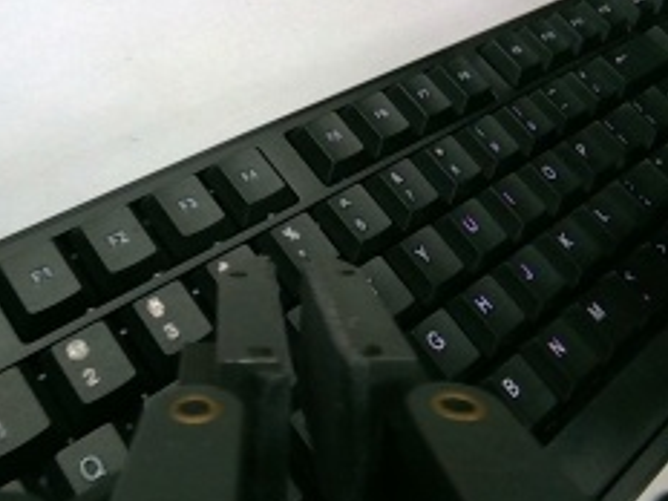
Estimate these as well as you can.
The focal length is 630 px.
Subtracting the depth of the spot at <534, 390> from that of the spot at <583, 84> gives 3 inches.
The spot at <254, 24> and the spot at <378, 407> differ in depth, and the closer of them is the spot at <378, 407>.
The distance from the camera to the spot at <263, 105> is 8 inches.
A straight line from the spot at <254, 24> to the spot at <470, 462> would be 8 inches long.
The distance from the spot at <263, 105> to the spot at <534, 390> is 5 inches.
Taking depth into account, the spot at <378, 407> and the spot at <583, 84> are 7 inches apart.
